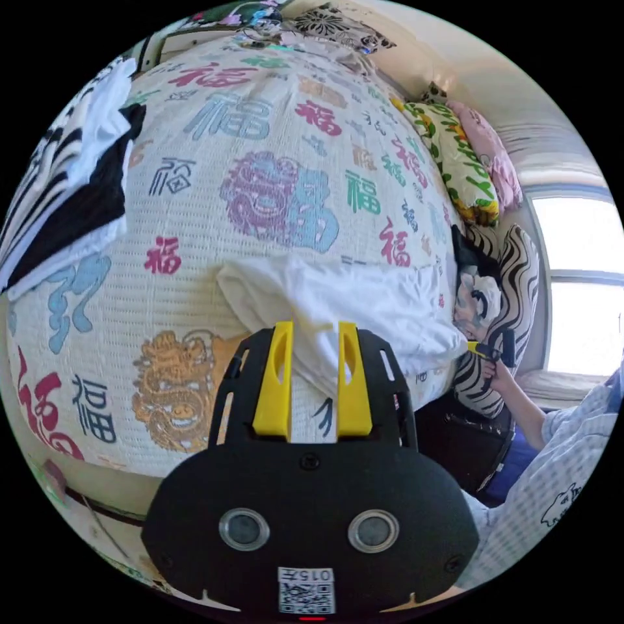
<question>How much distance separates the camera from point 267,212?</question>
<answer>Roughly 20.0cm.</answer>
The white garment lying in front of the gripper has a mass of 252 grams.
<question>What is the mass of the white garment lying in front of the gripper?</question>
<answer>252 grams</answer>
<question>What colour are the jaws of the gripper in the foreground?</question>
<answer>Bright yellow</answer>
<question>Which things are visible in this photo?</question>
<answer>A bed with a patterned cover, garments, pillows, a window, a person and a gripper are visible.</answer>
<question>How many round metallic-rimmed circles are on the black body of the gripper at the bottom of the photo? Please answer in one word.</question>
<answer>Two</answer>
<question>Point 474,302 or point 192,264, farther from camera?</question>
<answer>Looks like point 474,302.</answer>
<question>Tell which is farther away: the patterned quilt near 260,162 or point 437,238.</question>
<answer>Point 437,238 lies farther out.</answer>
